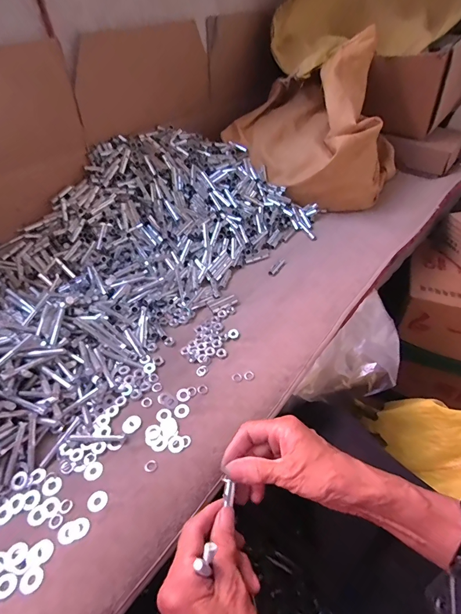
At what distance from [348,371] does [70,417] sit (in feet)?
1.193

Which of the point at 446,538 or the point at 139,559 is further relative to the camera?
the point at 139,559

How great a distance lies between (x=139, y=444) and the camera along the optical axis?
362mm

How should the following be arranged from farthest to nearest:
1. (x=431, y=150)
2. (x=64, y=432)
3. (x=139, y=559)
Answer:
(x=431, y=150)
(x=64, y=432)
(x=139, y=559)

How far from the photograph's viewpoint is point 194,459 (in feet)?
1.154

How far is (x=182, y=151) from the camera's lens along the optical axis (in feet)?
2.058

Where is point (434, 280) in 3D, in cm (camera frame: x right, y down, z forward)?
(39.3, -5.2, 65.5)

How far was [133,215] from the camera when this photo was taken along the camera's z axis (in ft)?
1.876

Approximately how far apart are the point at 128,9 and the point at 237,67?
294 mm

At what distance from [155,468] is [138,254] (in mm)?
326

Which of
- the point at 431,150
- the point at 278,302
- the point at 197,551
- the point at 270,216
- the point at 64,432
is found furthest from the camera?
the point at 431,150

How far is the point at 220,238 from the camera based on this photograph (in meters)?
0.577

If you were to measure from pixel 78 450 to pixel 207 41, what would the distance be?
0.758 meters

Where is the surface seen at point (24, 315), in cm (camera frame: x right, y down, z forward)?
(-26.3, 1.1, 43.2)

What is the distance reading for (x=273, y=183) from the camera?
2.100 ft

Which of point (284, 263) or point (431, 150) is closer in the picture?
point (284, 263)

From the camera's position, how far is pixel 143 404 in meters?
0.394

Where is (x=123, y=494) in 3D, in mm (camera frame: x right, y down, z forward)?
(-104, 181, 328)

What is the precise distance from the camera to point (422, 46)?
70.1cm

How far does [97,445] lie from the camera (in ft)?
1.181

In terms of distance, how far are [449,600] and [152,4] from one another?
81.7 cm

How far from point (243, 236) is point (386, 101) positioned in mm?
446

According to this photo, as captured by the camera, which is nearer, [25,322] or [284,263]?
[25,322]
